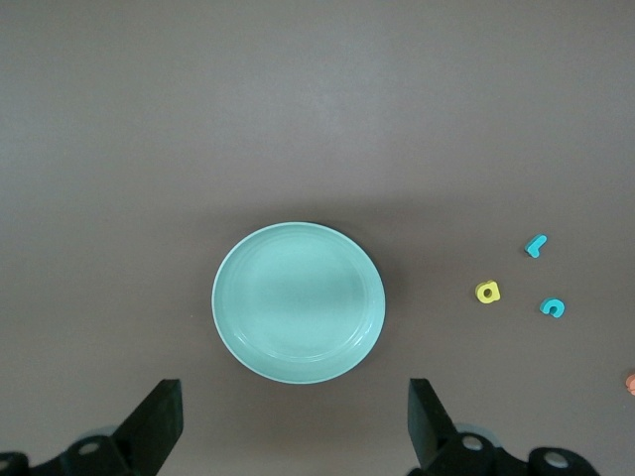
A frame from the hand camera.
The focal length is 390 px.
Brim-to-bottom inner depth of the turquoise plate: 0.02 m
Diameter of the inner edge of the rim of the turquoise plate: 0.19 m
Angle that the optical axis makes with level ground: 77 deg
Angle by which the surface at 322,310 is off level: 2 deg
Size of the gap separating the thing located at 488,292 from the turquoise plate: 0.11 m
